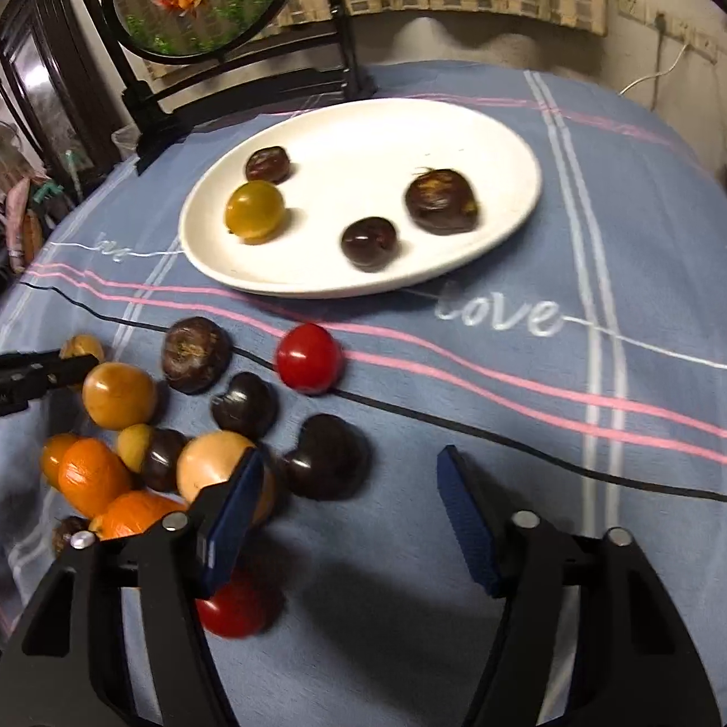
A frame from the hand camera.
To reach the horizontal middle of the picture, the orange at (93,475) must slide right.
To place the glossy dark round fruit at (196,354) at the red tomato at (307,354), the robot would have to move it horizontally to the right in the image.
The way the orange at (93,475) must go, vertically in the frame, to land at the red tomato at (307,354) is up.
